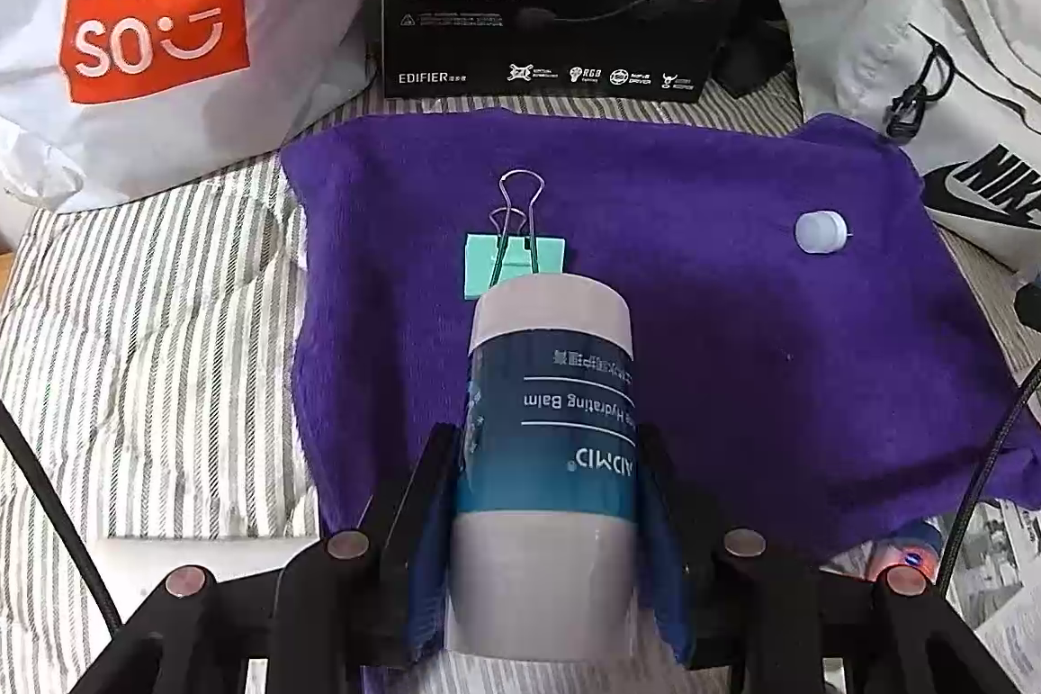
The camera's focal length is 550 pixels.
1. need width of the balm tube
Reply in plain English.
Width-wise, the balm tube comes in at 3.2 cm.
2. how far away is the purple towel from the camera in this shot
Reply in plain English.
The scene depth at the purple towel is 23.6 cm.
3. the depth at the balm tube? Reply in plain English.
By my estimate, the balm tube is 9.0 cm from the camera.
